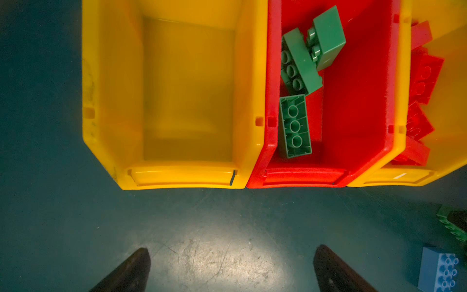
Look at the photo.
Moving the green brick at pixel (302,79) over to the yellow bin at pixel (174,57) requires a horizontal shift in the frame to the left.
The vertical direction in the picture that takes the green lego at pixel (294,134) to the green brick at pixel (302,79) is up.
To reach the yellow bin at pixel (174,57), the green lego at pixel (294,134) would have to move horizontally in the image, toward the left.
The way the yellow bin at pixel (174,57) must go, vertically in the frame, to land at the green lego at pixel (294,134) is down.
